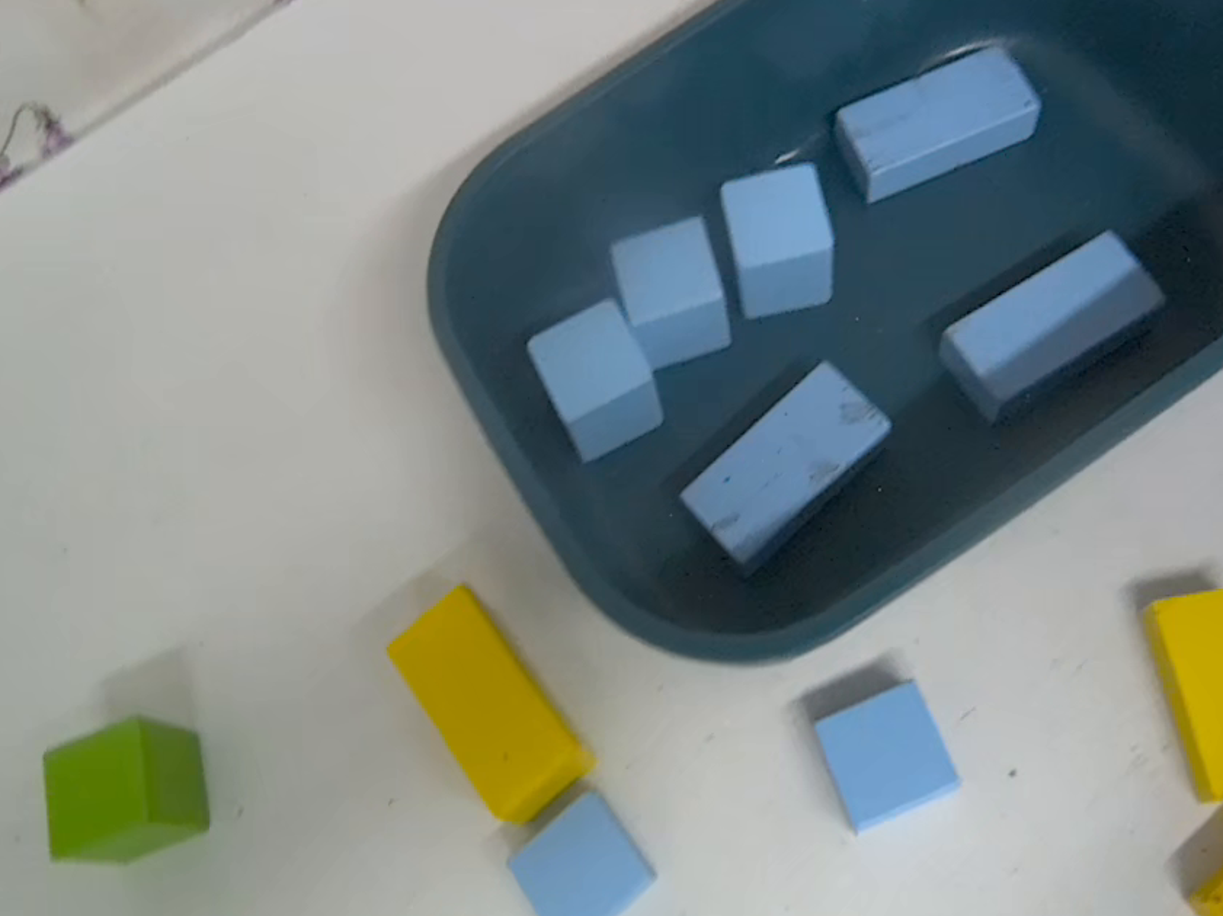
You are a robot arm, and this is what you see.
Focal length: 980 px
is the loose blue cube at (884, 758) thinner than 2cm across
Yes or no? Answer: No
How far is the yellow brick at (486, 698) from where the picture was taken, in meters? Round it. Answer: 0.27m
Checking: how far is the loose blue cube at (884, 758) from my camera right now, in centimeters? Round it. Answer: 26cm
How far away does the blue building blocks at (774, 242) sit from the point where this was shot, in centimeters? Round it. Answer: 30cm
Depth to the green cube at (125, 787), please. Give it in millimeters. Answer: 272mm
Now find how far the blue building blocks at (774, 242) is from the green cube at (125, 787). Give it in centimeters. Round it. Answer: 24cm
